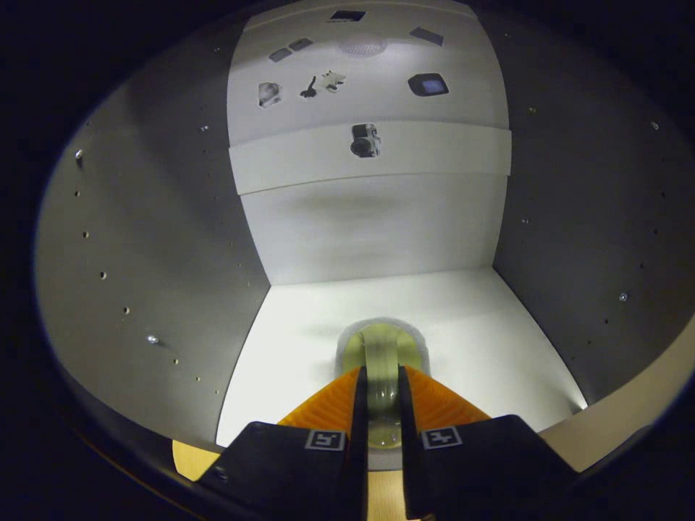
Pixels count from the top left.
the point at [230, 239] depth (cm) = 25.4
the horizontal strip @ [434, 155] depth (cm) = 23.5
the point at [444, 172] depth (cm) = 24.5
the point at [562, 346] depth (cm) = 15.4
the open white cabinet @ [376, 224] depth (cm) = 28.9
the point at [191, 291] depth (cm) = 18.0
